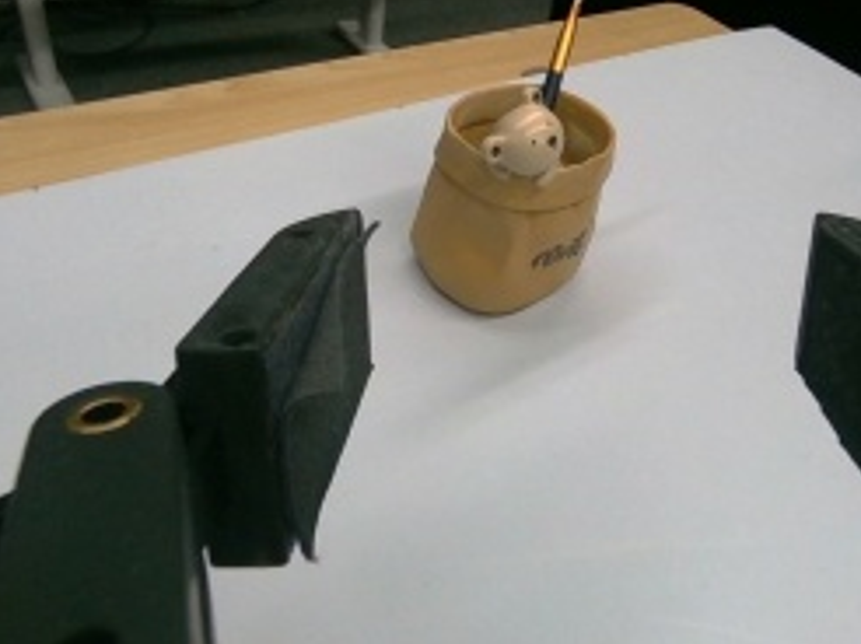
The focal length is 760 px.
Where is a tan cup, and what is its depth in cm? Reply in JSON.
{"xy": [502, 225], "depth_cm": 31.2}
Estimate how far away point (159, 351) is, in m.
0.297
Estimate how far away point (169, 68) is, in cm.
170.9
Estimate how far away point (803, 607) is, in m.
0.263
